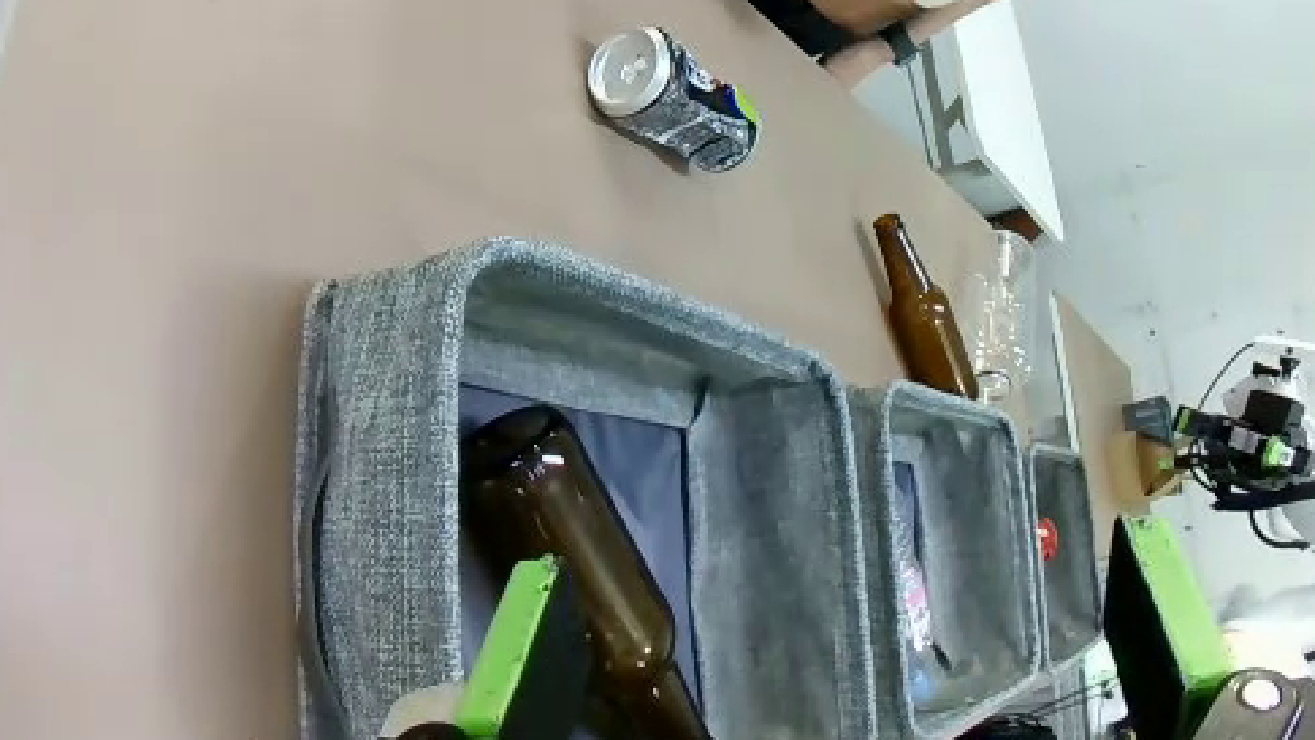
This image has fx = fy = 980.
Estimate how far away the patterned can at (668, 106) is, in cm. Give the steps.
Actual size ≈ 4.9 cm
Endpoints: (642, 139), (698, 69)
Size in the image = √((698 - 642)² + (139 - 69)²) = 90 px
Depth = focal length · actual size / size in the image = 980 · 4.9 / 90 = 53.4 cm
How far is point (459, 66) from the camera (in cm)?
43.3
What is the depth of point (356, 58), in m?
0.377
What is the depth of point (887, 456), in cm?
55.3
